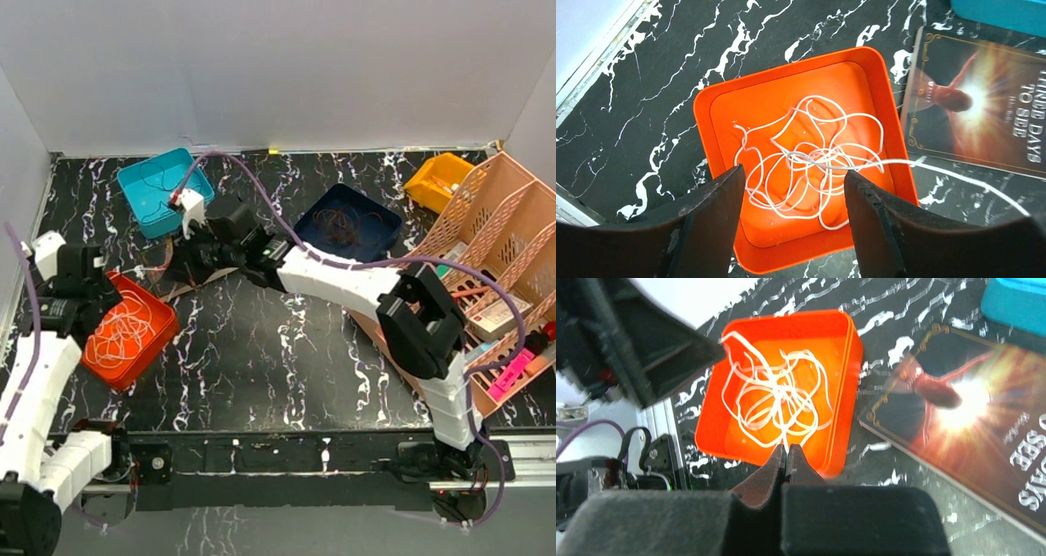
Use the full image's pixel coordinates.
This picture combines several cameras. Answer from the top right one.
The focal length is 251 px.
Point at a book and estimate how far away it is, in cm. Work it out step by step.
Pixel: (978, 115)
Endpoints: (970, 162), (993, 42)
Apparent size = √((993 - 970)² + (162 - 42)²) = 122 px
Physical size ≈ 14.2 cm
Depth = focal length · physical size / apparent size = 251 · 14.2 / 122 = 29.2 cm
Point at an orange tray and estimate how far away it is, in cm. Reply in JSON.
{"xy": [717, 104], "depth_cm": 28.0}
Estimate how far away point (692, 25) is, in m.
0.28
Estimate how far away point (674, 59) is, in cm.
27.8
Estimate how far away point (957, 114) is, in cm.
28.4
